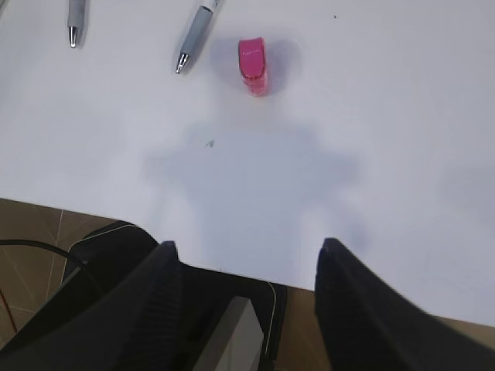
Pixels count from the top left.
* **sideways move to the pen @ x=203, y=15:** Left by 1 inch
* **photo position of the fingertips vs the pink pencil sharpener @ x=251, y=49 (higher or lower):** Lower
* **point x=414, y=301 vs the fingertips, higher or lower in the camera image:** Lower
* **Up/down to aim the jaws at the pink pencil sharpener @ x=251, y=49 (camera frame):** Up
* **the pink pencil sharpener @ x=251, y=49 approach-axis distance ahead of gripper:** 7 inches
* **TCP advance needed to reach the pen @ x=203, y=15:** 9 inches
